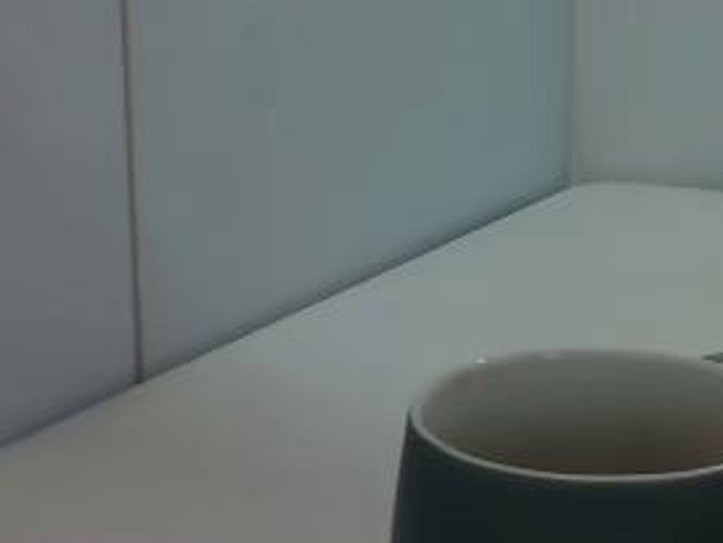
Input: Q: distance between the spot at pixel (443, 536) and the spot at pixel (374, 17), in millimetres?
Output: 450 millimetres
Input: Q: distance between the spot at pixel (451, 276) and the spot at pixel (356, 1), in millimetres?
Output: 137 millimetres
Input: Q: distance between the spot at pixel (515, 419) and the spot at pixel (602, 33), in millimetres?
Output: 601 millimetres
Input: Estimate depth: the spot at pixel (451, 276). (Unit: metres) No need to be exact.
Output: 0.76 metres
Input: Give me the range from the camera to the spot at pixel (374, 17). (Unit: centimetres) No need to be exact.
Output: 73 centimetres
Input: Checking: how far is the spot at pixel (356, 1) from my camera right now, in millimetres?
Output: 715 millimetres
